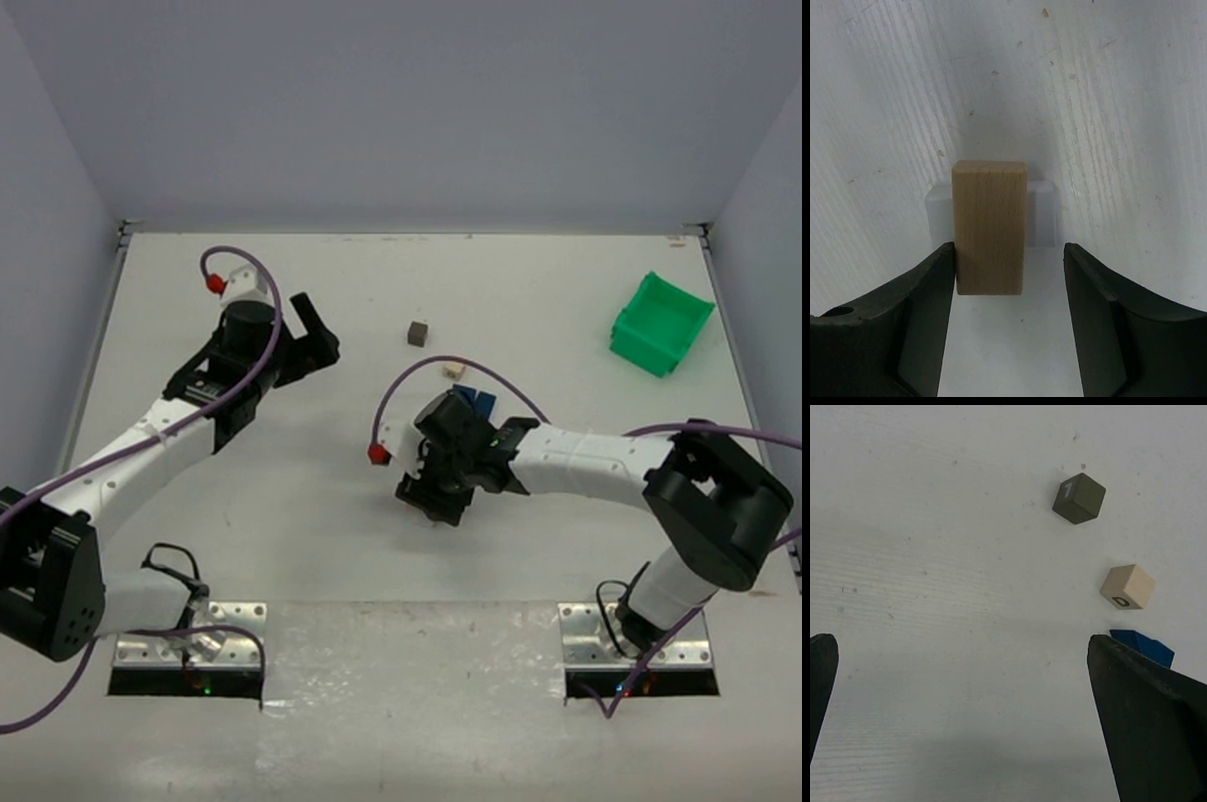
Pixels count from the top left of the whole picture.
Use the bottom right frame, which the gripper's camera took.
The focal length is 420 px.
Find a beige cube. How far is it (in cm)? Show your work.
Pixel: (1128, 588)
Edges: (1106, 576), (1149, 598)
Apparent span = √((1149 - 1106)² + (598 - 576)²) = 48 px
Actual span ≈ 4.2 cm
Depth = focal length · actual span / apparent span = 420 · 4.2 / 48 = 36.8 cm
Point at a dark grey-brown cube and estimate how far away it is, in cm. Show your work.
Pixel: (1078, 498)
Edges: (1071, 521), (1087, 476)
Apparent span = √((1087 - 1071)² + (521 - 476)²) = 48 px
Actual span ≈ 4.1 cm
Depth = focal length · actual span / apparent span = 420 · 4.1 / 48 = 35.9 cm
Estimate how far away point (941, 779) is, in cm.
30.8
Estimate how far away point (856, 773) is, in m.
0.281
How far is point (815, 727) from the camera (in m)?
0.132
